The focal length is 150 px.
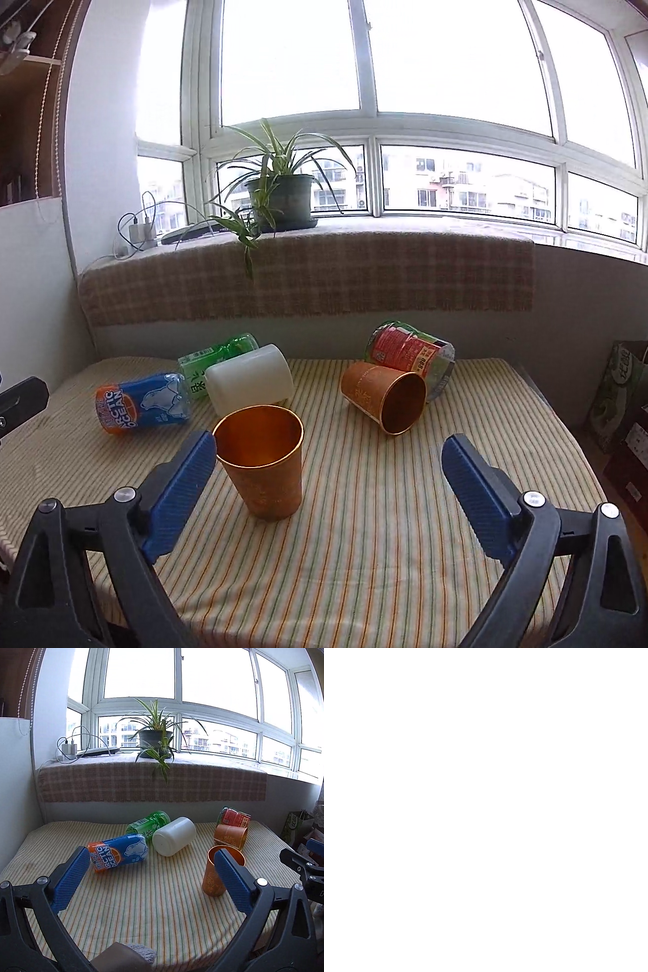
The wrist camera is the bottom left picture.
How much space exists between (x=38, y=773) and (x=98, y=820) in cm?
29.8

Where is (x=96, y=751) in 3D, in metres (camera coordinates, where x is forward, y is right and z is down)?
(0.652, -0.310, -0.278)

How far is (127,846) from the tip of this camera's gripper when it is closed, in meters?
0.18

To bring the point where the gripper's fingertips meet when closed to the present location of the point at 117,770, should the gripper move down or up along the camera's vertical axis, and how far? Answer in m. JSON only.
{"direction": "up", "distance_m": 0.158}

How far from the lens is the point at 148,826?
389 millimetres

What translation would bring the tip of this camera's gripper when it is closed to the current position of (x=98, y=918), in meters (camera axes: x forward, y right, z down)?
(0.063, -0.092, 0.152)

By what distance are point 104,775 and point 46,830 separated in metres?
0.27

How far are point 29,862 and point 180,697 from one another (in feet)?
4.54

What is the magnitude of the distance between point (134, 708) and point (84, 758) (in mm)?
698

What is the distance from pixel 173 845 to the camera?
1.094 ft

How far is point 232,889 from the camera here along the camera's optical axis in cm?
7.8

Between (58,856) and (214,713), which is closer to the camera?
(58,856)

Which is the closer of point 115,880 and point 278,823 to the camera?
point 115,880

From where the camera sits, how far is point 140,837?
12.71 inches

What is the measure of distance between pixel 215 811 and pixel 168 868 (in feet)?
1.11

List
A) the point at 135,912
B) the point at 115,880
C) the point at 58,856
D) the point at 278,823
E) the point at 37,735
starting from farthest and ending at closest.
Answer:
the point at 278,823 > the point at 37,735 > the point at 58,856 > the point at 115,880 > the point at 135,912

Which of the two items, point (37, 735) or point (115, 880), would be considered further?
point (37, 735)

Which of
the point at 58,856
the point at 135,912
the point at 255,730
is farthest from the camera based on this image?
the point at 255,730

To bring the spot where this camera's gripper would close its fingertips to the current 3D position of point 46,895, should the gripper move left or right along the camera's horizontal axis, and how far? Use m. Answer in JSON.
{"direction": "left", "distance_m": 0.045}

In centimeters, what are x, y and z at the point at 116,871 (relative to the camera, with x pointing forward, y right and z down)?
(30.5, -9.6, 13.4)

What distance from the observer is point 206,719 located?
1118mm

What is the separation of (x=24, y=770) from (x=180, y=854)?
57.0 centimetres

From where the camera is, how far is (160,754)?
469mm

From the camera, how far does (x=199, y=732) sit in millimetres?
1192

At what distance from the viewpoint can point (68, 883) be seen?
6.8cm

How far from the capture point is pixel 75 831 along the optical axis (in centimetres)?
42.5

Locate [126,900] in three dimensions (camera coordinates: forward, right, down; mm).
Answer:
(240, -62, 165)
